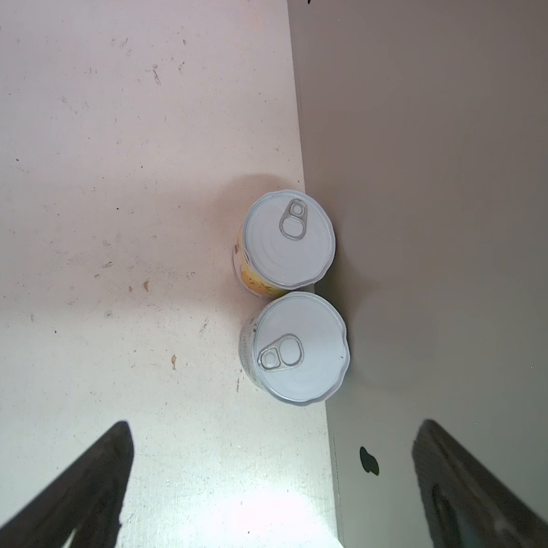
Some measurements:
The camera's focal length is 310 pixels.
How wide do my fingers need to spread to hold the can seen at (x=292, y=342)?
0.076 meters.
